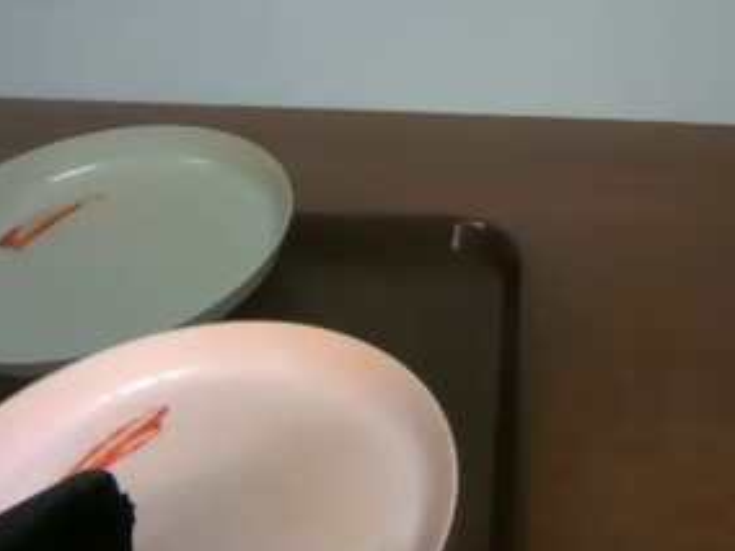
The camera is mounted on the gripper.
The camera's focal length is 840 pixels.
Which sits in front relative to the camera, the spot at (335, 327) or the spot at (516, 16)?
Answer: the spot at (335, 327)
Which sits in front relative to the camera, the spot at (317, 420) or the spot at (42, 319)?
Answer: the spot at (317, 420)
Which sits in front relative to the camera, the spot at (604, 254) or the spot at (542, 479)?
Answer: the spot at (542, 479)
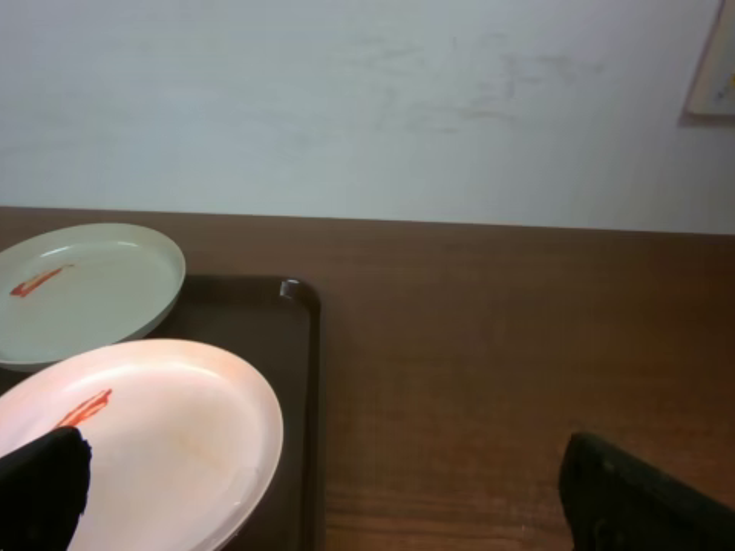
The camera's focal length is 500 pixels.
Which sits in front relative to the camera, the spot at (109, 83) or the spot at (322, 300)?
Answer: the spot at (322, 300)
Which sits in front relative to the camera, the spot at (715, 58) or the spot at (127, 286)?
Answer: the spot at (127, 286)
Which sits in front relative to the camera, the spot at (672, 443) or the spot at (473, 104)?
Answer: the spot at (672, 443)
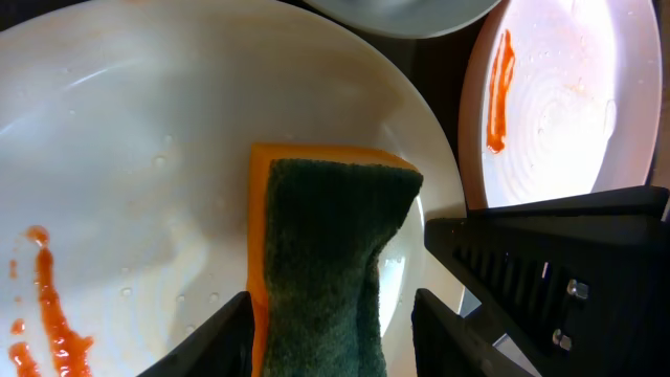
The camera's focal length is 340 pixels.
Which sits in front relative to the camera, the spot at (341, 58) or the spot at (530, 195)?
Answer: the spot at (341, 58)
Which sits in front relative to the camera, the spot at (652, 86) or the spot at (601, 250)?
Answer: the spot at (601, 250)
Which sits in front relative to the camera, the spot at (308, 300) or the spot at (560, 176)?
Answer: the spot at (308, 300)
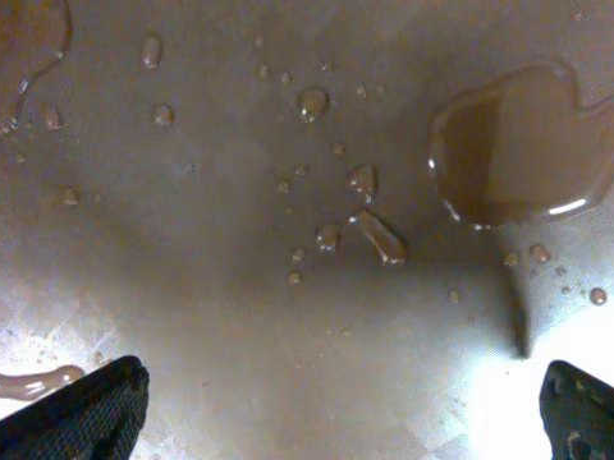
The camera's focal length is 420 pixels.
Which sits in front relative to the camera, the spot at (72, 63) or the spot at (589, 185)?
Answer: the spot at (589, 185)
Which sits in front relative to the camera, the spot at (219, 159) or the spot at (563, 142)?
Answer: the spot at (563, 142)
